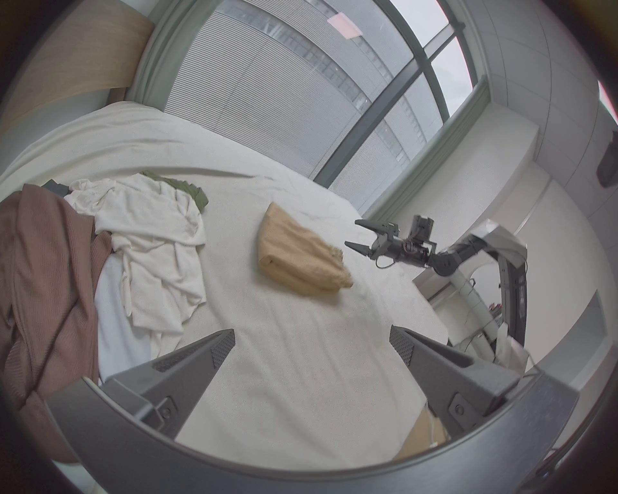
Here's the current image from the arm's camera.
Query: Tell me how far into the scene the point at 323,189 sits, measured from the camera.
A: 136.0 centimetres
B: 87.4 centimetres
C: 56.1 centimetres
D: 36.1 centimetres
Result: A
Query: How much distance separates the camera from the point at 309,249?
A: 39.3 centimetres
B: 83.7 centimetres
Result: A
Query: Taking the point at 254,304 as the reference, how far behind it is the point at 276,149 in depth?
A: 381.5 centimetres
B: 89.0 centimetres
C: 184.3 centimetres
D: 43.0 centimetres
Result: B
Query: What distance is the point at 354,146 from the camera at?
A: 124.4 centimetres
B: 254.9 centimetres
Result: A
Query: I wonder if the point at 195,308 is further away from the camera than the point at 178,208.
A: Yes
B: No
Result: B
